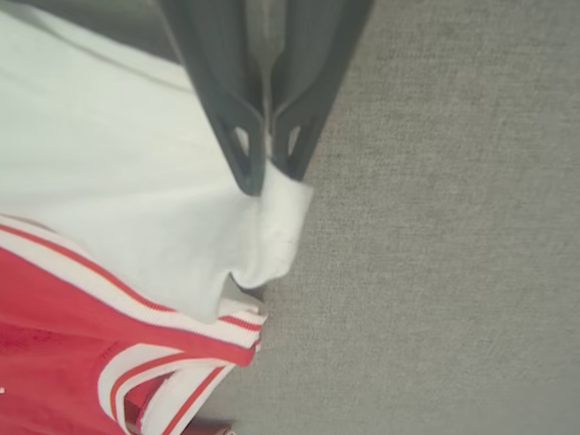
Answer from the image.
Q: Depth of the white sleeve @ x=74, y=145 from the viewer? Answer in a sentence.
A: It's about 129 mm away.
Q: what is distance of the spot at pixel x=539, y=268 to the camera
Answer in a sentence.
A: I'd estimate 181 mm.
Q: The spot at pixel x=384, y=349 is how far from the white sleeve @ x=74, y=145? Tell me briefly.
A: Around 166 mm.
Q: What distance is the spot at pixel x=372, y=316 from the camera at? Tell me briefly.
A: 196 mm or so.
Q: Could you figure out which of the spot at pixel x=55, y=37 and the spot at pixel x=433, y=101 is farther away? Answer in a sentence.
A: The more distant is the spot at pixel x=433, y=101.
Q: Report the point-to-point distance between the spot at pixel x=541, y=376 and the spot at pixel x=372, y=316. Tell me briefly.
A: Straight line: 119 mm.
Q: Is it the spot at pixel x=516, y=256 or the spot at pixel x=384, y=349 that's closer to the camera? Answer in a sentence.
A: The spot at pixel x=516, y=256 is the nearer one.
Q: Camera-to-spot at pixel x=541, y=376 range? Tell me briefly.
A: Depth: 243 mm.
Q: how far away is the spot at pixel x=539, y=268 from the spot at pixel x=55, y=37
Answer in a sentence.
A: I'd say 190 mm.
